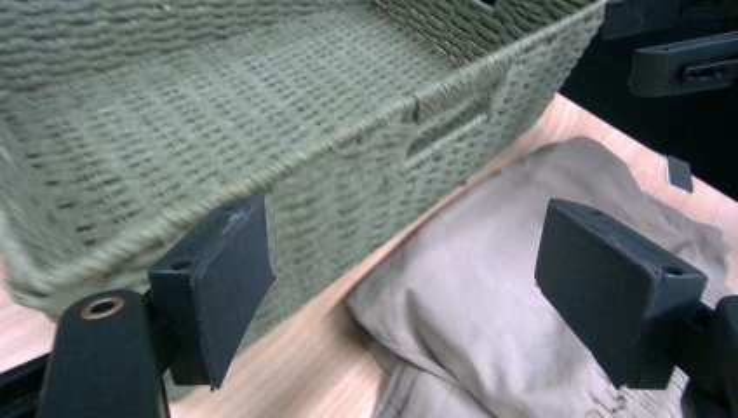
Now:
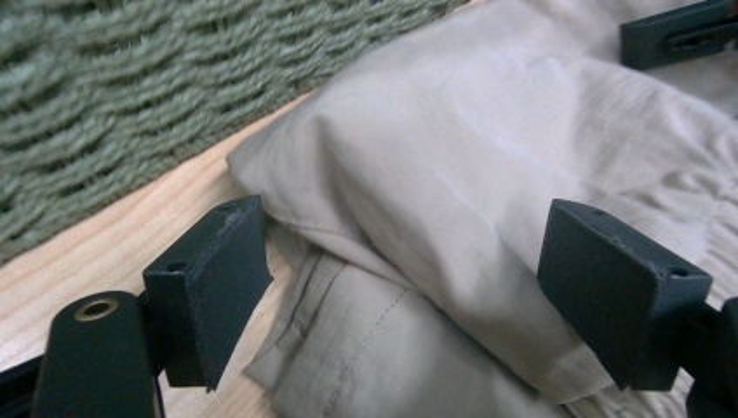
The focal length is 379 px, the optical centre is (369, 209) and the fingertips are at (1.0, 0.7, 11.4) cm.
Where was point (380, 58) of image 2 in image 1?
[431, 236]
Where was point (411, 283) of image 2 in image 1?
[460, 382]
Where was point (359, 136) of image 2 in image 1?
[429, 299]
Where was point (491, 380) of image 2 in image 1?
out of view
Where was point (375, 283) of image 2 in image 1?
[439, 382]
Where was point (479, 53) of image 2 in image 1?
[489, 222]
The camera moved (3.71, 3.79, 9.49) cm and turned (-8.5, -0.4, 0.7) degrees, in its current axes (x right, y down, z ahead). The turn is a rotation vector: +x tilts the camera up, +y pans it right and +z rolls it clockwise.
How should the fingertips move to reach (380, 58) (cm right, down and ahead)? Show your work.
In image 1: (431, 236)
Lens distortion: small
With the camera's turn undone = (431, 236) rotated by (8.5, 0.4, -0.7) degrees = (434, 179)
Disparity in y = 179 - 58 = 121 px
Pixels from centre = 179 - 209 = -30 px
Depth = (focal length * move down - pixels from centre * move ahead) / disparity = (379 * 3.79 - (-30) * 9.49) / 121 = (1436.41 - (-284.7)) / 121 = 1721.11 / 121 = 14.2 cm
Right of the camera = (x - centre x) * depth / focal length = (380 - 369) * 14.2 / 379 = 0.4 cm
Down from the camera = (y - centre y) * depth / focal length = (58 - 209) * 14.2 / 379 = -5.7 cm
Offset = (right, down, depth) - fingertips = (0.4, -5.7, 14.2) - (1.0, 0.7, 11.4) = (-0.6, -6.4, 2.8) cm
Between the fingers? no
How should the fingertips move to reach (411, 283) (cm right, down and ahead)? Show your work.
In image 1: (460, 382)
Lens distortion: small
With the camera's turn undone = (460, 382) rotated by (8.5, 0.4, -0.7) degrees = (460, 317)
Disparity in x = 460 - 411 = 49 px
Pixels from centre = 460 - 369 = 91 px
Depth = (focal length * move right - pixels from centre * move ahead) / disparity = (379 * 3.71 - 91 * 9.49) / 49 = (1406.09 - 863.59) / 49 = 542.5 / 49 = 11.1 cm
Right of the camera = (x - centre x) * depth / focal length = (411 - 369) * 11.1 / 379 = 1.2 cm
Down from the camera = (y - centre y) * depth / focal length = (283 - 209) * 11.1 / 379 = 2.2 cm
Offset = (right, down, depth) - fingertips = (1.2, 2.2, 11.1) - (1.0, 0.7, 11.4) = (0.2, 1.5, -0.3) cm
Between the fingers? maybe
